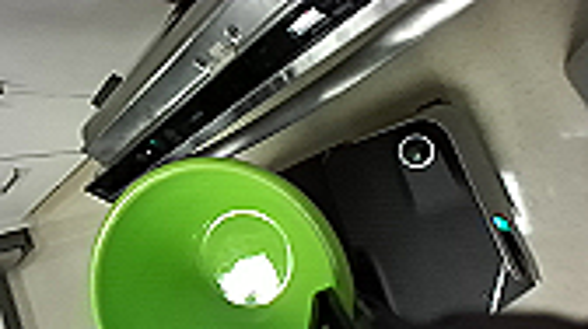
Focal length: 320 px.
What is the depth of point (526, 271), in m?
0.481
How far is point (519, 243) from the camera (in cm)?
50.8
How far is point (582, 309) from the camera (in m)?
0.640
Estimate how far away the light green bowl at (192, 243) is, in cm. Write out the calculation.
Physical size ≈ 14.1 cm
Opposite edges: (96, 243), (337, 243)
Size in pixels = 337 - 96 = 241 px
Distance = focal length * physical size / size in pixels = 320 * 14.1 / 241 = 18.7 cm
